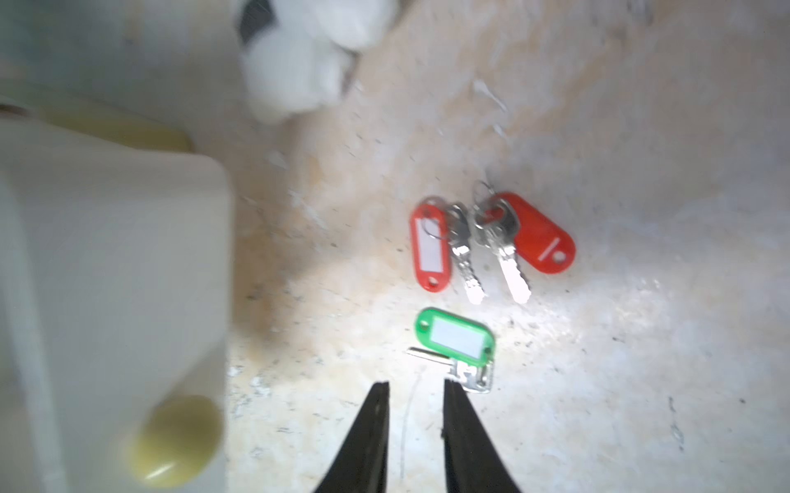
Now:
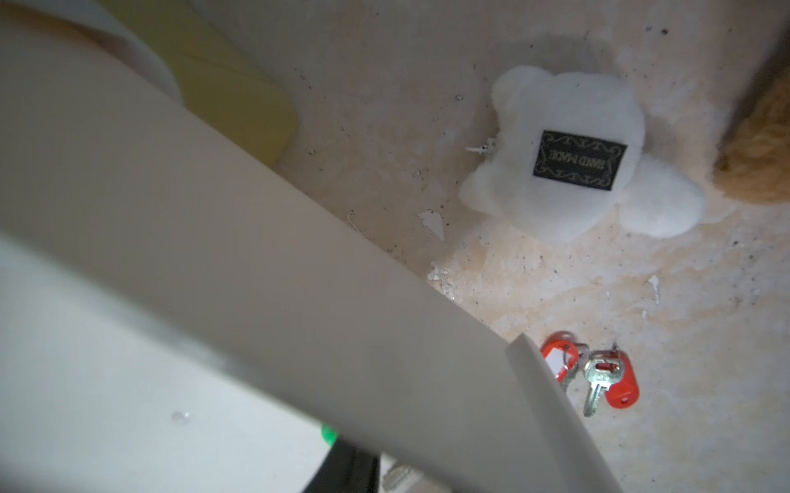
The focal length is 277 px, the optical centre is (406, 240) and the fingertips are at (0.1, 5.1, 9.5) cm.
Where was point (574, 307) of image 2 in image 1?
[417, 167]
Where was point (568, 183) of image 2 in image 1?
[255, 34]
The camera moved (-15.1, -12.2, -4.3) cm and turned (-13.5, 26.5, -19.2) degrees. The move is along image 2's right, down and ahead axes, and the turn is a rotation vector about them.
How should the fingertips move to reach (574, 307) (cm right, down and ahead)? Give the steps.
Same point in image 1: (417, 167)
Lens distortion: small
Without the rotation = (417, 167) rotated by (13.5, -26.5, 19.2) degrees = (320, 68)
Disparity in x = 320 − 574 = -254 px
Pixels from centre = 320 − 406 = -86 px
Depth = (focal length × move right − pixels from centre × move ahead) / disparity = (277 × (-15.1) − (-86) × (-4.3)) / (-254) = (-4182.7 − 369.8) / (-254) = -4552.5 / (-254) = 17.9 cm
Right of the camera ≈ 10.8 cm
Down from the camera ≈ 4.0 cm
Offset = (right, down, depth) − fingertips = (10.8, 4.0, 17.9) − (0.1, 5.1, 9.5) = (10.7, -1.1, 8.4) cm
Between the fingers? no
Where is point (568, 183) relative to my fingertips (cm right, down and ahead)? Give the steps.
Same point in image 1: (255, 34)
Lens distortion: small
Without the rotation = (255, 34) rotated by (13.5, -26.5, 19.2) degrees = (86, -377)
Disparity in y = -377 − 183 = -560 px
Pixels from centre = -377 − 240 = -617 px
Depth = (focal length × move down − pixels from centre × move ahead) / disparity = (277 × (-12.2) − (-617) × (-4.3)) / (-560) = (-3379.4 − 2653.1) / (-560) = -6032.5 / (-560) = 10.8 cm
Right of the camera = (x − centre x) × depth / focal length = (568 − 406) × 10.8 / 277 = 6.3 cm
Down from the camera = (y − centre y) × depth / focal length = (183 − 240) × 10.8 / 277 = -2.2 cm
Offset = (right, down, depth) − fingertips = (6.3, -2.2, 10.8) − (0.1, 5.1, 9.5) = (6.2, -7.3, 1.3) cm
Between the fingers? no
